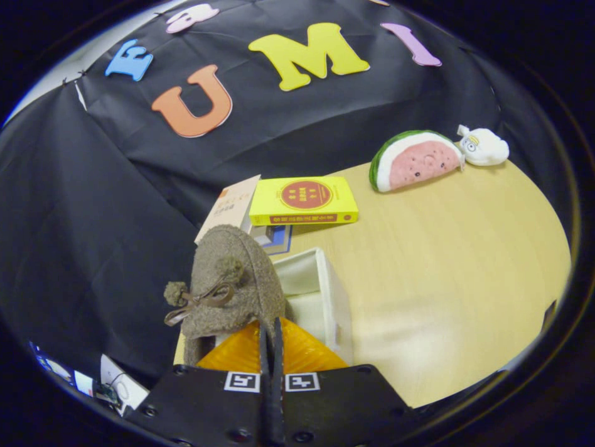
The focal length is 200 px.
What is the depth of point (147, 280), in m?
0.757
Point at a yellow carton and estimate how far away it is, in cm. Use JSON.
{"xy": [294, 200], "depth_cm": 49.6}
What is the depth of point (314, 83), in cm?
51.3
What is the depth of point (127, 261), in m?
0.691
